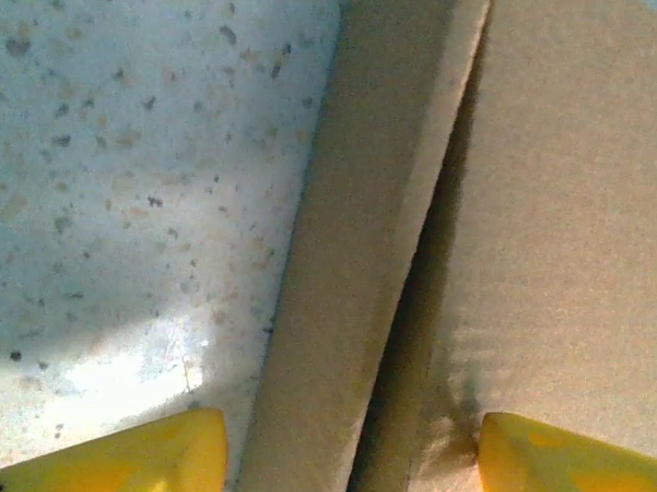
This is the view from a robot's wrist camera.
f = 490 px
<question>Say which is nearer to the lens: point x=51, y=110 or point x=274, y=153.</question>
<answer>point x=51, y=110</answer>
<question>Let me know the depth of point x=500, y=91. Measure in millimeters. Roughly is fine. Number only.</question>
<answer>82</answer>
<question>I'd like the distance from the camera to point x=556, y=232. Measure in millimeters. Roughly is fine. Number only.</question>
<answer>97</answer>
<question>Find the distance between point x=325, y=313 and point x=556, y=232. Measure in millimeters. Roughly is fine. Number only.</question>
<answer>49</answer>
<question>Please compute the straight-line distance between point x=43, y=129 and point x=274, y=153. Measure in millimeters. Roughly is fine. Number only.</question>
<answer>44</answer>
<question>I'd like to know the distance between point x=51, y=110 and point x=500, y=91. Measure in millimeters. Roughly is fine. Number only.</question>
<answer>78</answer>
